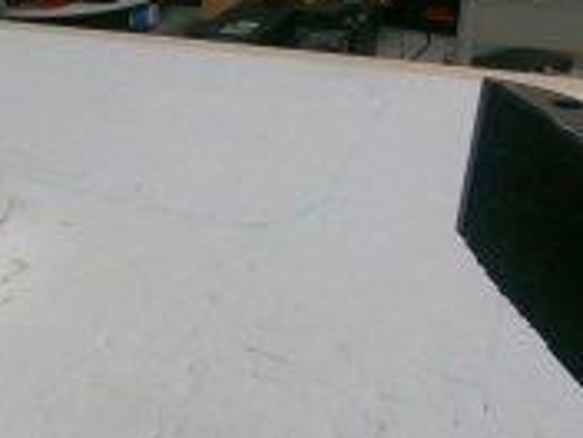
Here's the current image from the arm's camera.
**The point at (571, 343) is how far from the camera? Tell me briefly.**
Maybe 9.9 cm.

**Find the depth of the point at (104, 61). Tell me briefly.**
Roughly 45.8 cm.

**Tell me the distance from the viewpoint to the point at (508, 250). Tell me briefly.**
The camera is 11.1 cm from the point at (508, 250).

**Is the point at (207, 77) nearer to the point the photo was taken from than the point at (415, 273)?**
Nope.

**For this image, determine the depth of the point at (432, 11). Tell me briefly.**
Its depth is about 279.9 cm.

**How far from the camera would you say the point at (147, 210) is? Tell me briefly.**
29.2 cm.

